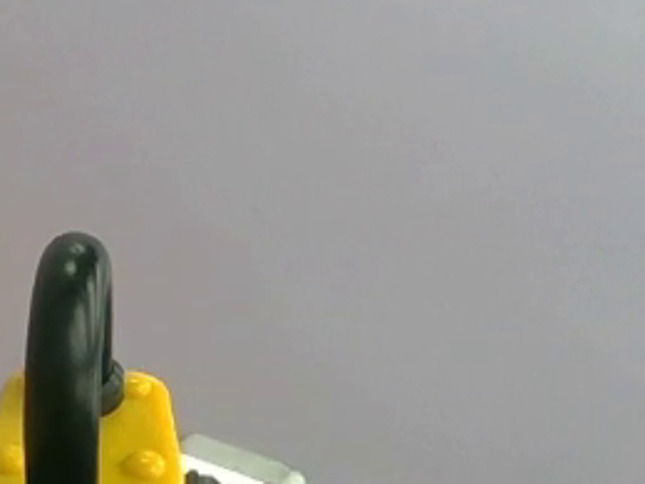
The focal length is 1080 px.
What's the range from the camera to point 467,430? Answer in a sentence. Answer: The camera depth at point 467,430 is 80.3 cm.
Compute the depth of point 316,433 in camera coordinates. Answer in a sentence. Answer: Point 316,433 lies at roughly 80.5 cm from the camera.
Let me know the depth of point 142,309. Answer in a sentence. Answer: The distance from the camera to point 142,309 is 81.8 cm.
How far from point 8,78 is point 467,430? Answer in a sentence. Answer: Measured point to point, point 467,430 and point 8,78 are 44.2 cm apart.
What distance separates point 475,440 from point 142,309? Answer in a sentence. Answer: Point 142,309 lies at a distance from point 475,440 of about 26.3 cm.
Point 8,78: less than 140 cm from camera? Yes or no? Answer: Yes.
